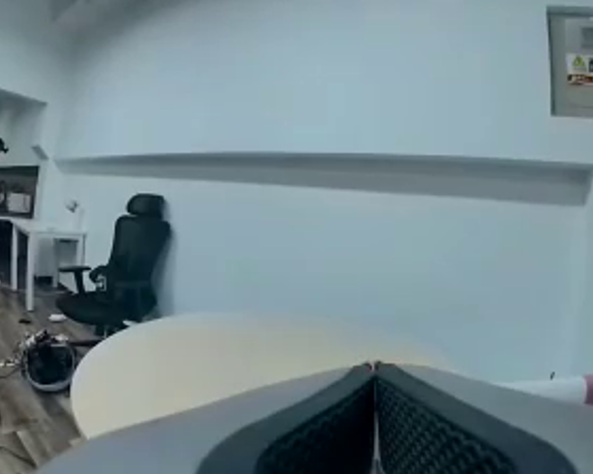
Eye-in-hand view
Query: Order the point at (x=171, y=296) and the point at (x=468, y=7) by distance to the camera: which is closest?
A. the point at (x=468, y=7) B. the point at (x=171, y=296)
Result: A.
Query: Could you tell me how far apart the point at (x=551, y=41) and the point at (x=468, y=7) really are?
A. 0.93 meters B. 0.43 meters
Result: B.
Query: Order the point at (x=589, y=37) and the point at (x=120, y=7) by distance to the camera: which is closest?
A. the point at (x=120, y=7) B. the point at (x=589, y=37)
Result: B.
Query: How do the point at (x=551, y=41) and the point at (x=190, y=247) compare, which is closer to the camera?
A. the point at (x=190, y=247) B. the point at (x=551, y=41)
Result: B.
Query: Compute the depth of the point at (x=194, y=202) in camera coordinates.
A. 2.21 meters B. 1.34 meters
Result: A.
